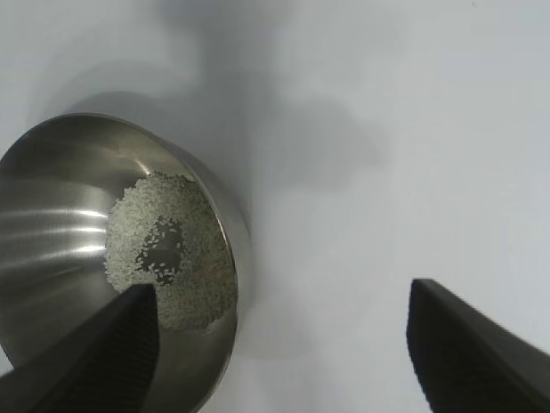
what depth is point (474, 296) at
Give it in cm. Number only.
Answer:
30.2
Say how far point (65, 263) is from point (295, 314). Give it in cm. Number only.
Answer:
18.7
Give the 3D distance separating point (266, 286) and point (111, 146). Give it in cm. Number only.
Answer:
15.6
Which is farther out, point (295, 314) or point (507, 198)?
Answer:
point (295, 314)
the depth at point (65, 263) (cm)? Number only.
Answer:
36.8
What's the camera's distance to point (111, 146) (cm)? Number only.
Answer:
34.0
